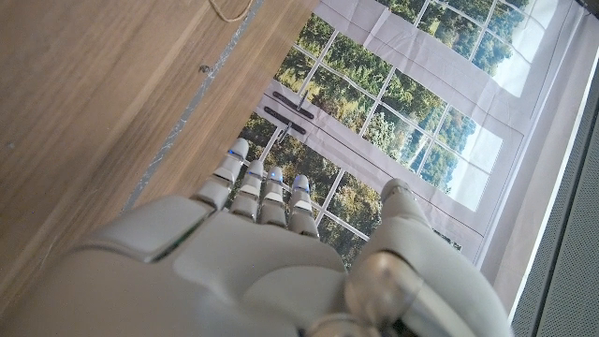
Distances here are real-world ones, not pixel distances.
So how far is point (x=387, y=17) from point (x=357, y=15)? A rough figure will do. 0.10 meters
Depth reading at point (x=336, y=124)? A rough figure will do. 0.58 meters
depth from camera for point (x=329, y=243)
A rough figure will do. 0.54 meters
What's the depth of point (x=357, y=15) in this frame? A rough figure will do. 0.63 meters
Q: distance between point (x=275, y=67) and point (x=329, y=243)? A rough figure will do. 0.45 meters
